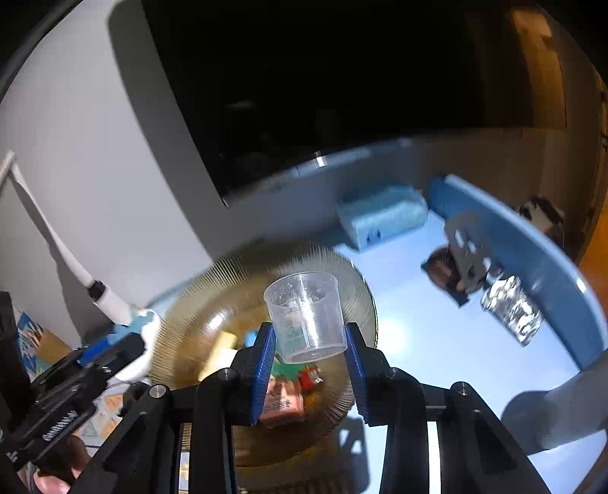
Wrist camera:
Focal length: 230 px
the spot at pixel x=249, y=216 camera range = 36.5 cm
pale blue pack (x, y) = x=381, y=217
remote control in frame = No
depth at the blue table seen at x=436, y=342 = 22.7 cm
